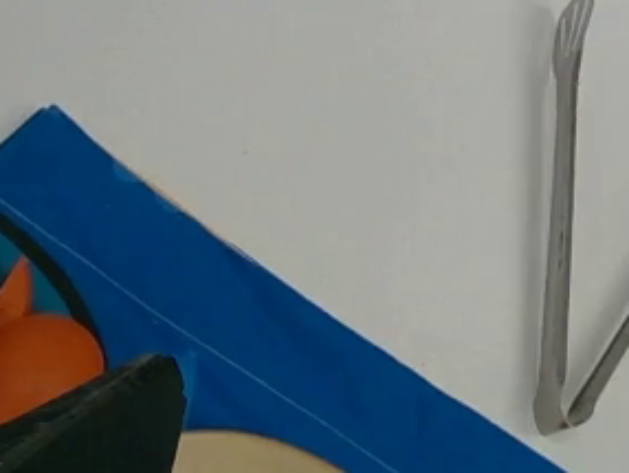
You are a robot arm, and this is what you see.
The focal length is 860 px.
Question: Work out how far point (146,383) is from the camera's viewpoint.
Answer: 140 millimeters

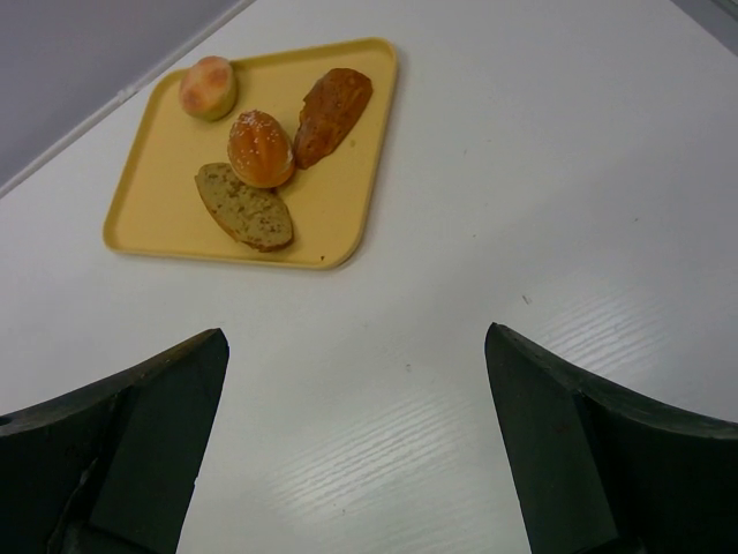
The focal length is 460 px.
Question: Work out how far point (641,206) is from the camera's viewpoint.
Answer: 284 millimeters

